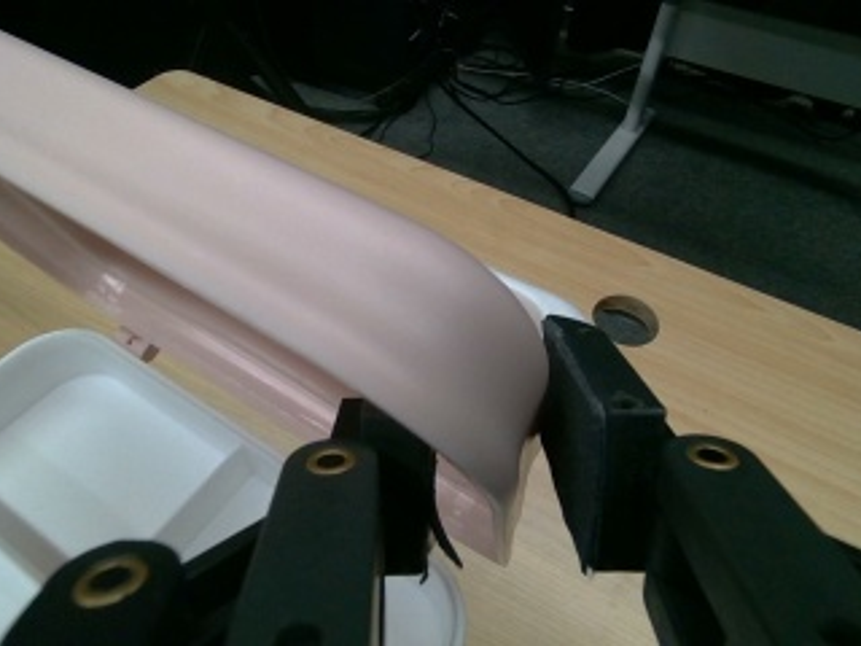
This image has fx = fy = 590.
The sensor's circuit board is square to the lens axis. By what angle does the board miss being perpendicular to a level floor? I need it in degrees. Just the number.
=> 51
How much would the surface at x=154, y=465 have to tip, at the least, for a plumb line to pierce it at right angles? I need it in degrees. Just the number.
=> 6
